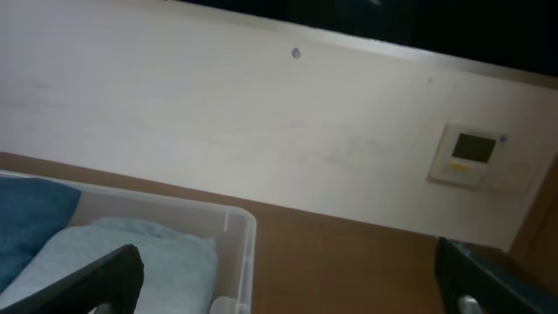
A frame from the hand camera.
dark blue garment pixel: x=25, y=218
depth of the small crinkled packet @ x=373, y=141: small crinkled packet not visible
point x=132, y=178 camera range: 0.656 meters
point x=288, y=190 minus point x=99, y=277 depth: 0.586 meters
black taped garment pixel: no black taped garment in view
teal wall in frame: no
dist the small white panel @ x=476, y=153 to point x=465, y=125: 0.065 meters
